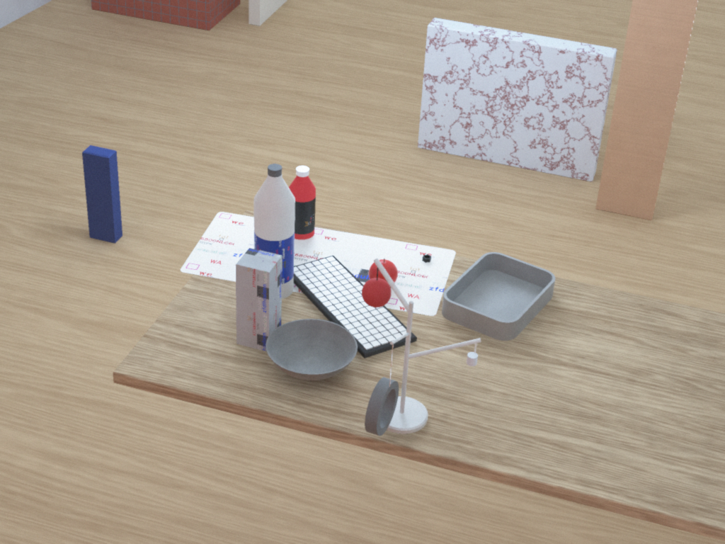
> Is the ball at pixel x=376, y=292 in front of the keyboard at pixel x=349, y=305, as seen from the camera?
Yes.
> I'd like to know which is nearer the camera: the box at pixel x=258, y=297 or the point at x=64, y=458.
The box at pixel x=258, y=297.
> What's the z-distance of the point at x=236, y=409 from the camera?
242cm.
